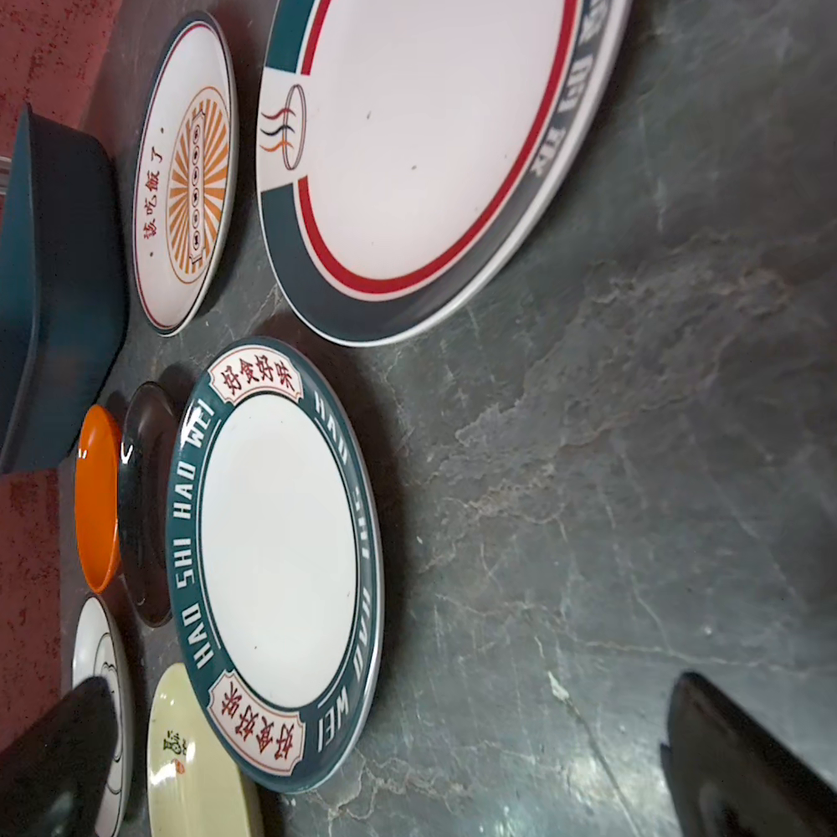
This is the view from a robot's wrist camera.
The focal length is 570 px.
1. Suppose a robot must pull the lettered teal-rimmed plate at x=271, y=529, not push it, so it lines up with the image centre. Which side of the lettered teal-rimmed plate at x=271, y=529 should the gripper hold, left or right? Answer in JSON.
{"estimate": "right"}
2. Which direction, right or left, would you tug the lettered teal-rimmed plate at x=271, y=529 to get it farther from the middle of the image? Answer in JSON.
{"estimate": "left"}
